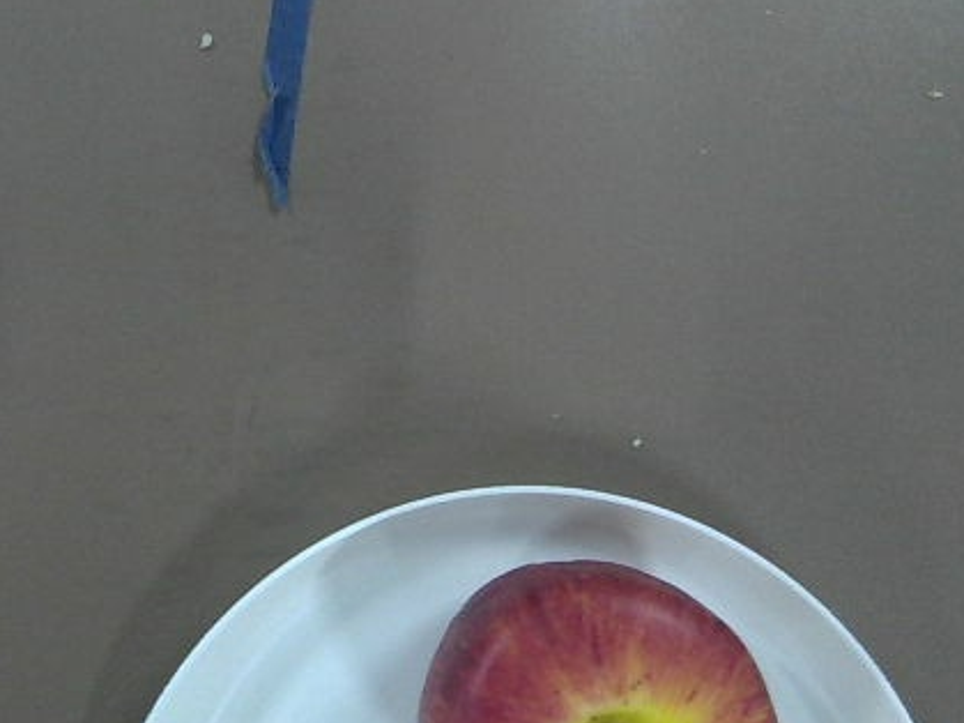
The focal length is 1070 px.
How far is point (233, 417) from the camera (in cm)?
25.7
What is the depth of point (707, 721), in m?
0.186
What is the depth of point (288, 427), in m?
0.257
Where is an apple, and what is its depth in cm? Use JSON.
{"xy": [585, 680], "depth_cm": 18.9}
